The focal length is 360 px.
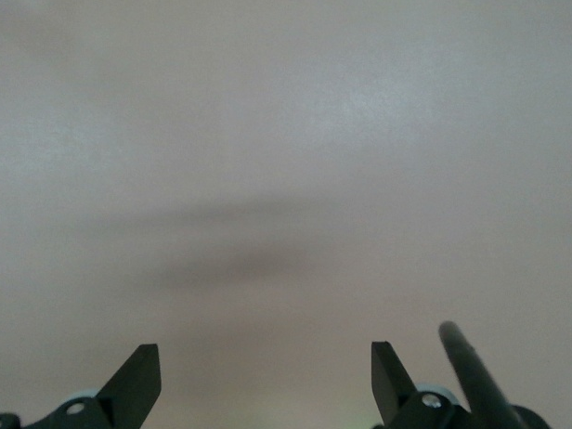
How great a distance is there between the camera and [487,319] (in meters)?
0.610

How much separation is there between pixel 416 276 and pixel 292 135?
0.314 m

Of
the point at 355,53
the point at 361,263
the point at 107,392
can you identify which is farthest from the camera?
the point at 361,263

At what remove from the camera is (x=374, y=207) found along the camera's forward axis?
0.589 meters

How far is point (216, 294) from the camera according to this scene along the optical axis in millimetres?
634

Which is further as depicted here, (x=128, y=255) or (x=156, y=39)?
(x=128, y=255)

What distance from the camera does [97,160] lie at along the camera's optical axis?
0.604 m

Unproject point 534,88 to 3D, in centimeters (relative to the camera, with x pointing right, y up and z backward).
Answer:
(38.0, 19.2, -53.9)

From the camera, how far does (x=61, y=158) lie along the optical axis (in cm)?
60.7

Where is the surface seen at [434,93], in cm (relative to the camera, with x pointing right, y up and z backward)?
(22.9, 18.8, -55.0)

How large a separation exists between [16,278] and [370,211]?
0.643m

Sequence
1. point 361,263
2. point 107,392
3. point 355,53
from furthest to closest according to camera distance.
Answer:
point 361,263 → point 355,53 → point 107,392

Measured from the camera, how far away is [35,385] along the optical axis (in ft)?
2.265

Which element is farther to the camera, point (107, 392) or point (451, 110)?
point (451, 110)

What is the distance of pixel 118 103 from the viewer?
585 millimetres

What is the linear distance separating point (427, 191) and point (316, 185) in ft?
0.593

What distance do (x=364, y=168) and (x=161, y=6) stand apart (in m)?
0.405

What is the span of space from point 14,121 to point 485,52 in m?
0.763

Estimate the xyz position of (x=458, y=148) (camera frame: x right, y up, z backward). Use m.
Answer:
(0.273, 0.105, -0.563)

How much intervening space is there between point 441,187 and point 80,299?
2.169ft

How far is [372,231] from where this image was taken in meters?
0.596

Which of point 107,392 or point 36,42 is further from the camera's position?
point 36,42

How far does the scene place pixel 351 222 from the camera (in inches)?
23.44
